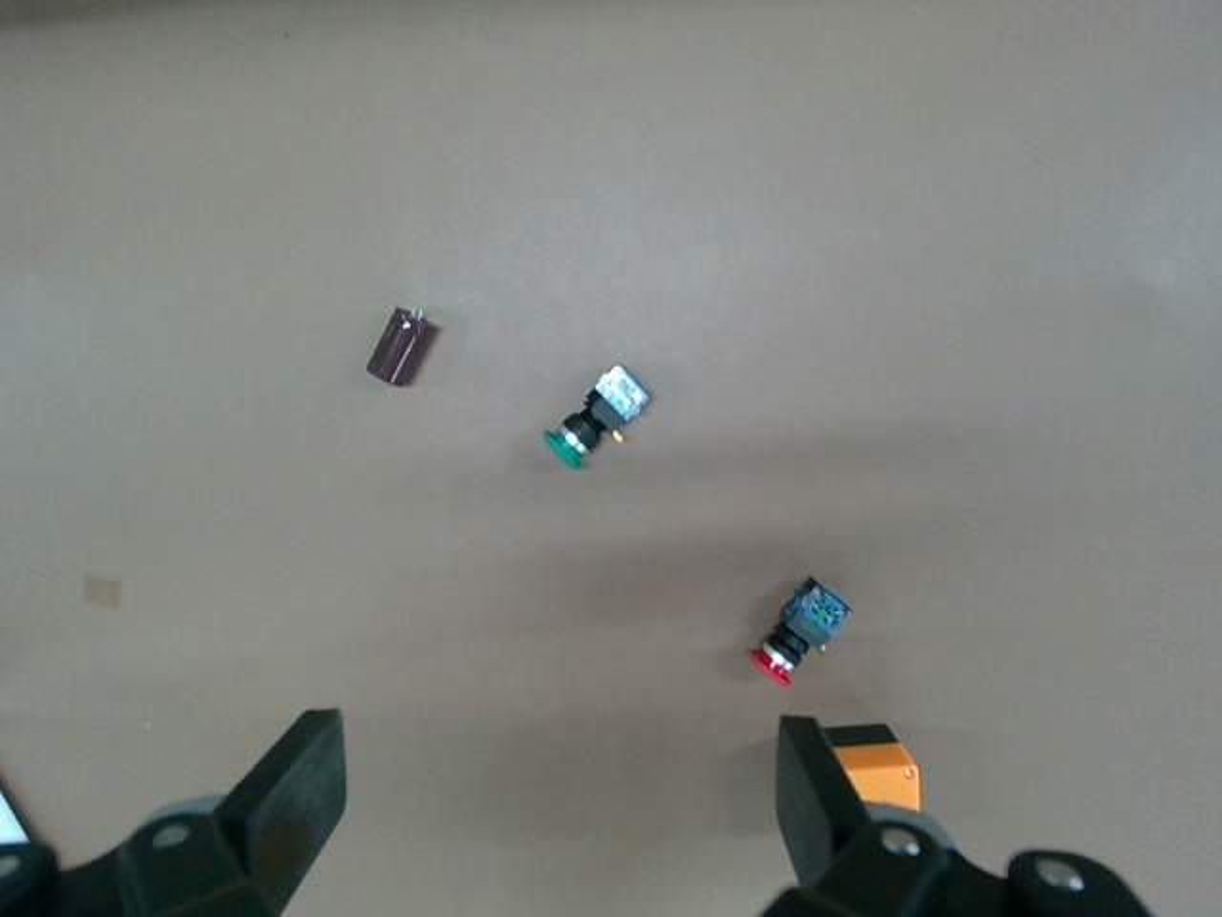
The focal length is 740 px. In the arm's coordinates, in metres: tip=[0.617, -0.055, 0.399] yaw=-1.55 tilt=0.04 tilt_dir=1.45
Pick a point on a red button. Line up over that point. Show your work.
Red button: at (799, 637)
Where the gripper would land: (617, 482)
Gap right in the picture ~ 0.135 m
Gap up in the picture ~ -0.115 m
Picture right, in the arm's axes = (cos(yaw), sin(yaw)) = (cos(-1.55), sin(-1.55)) = (0.021, -1.000)
Picture up, in the arm's axes = (-sin(yaw), cos(yaw)) = (1.000, 0.021)
Move = gap right * picture right + gap up * picture up = 0.135 * (0.021, -1.000) + (-0.115) * (1.000, 0.021) = (-0.112, -0.137) m
Target = tip + move = (0.617, -0.055) + (-0.112, -0.137) = (0.505, -0.192) m
Distance to move = sqrt((-0.112)**2 + (-0.137)**2) = 0.177 m
Lined up before moving (within 0.02 m)? 0.177 >= 0.02, so no
